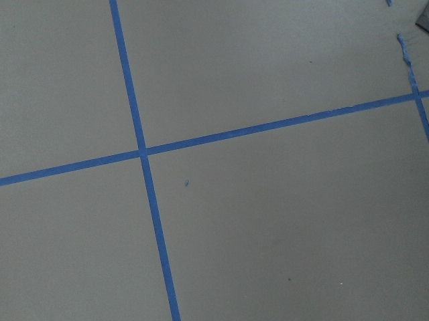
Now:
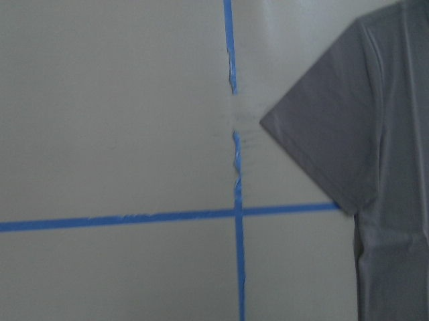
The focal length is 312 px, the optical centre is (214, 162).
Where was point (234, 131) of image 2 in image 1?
[398, 34]
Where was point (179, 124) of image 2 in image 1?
[355, 35]
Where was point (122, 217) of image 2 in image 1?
[331, 111]
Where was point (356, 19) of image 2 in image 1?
out of view
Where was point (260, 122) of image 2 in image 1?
[416, 23]
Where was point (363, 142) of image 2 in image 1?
out of view
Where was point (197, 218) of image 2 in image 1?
[386, 104]
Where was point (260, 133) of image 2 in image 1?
[418, 32]
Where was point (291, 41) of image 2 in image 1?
out of view
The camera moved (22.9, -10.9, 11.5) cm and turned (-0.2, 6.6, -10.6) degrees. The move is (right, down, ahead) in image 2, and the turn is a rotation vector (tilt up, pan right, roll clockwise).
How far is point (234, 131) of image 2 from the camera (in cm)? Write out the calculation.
In image 1: (398, 34)
Lens distortion: small
Without the rotation = (398, 34) rotated by (0.2, -6.6, 10.6) degrees = (372, 71)
Disparity in x = 372 − 234 = 138 px
Pixels from centre = 372 − 214 = 158 px
Depth = (focal length × move right − pixels from centre × move ahead) / disparity = (312 × 22.9 − 158 × 11.5) / 138 = (7144.8 − 1817) / 138 = 5327.8 / 138 = 38.6 cm
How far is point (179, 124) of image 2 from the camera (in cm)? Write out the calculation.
In image 1: (355, 35)
Lens distortion: small
Without the rotation = (355, 35) rotated by (0.2, -6.6, 10.6) degrees = (334, 63)
Disparity in x = 334 − 179 = 155 px
Pixels from centre = 334 − 214 = 120 px
Depth = (focal length × move right − pixels from centre × move ahead) / disparity = (312 × 22.9 − 120 × 11.5) / 155 = (7144.8 − 1380) / 155 = 5764.8 / 155 = 37.2 cm
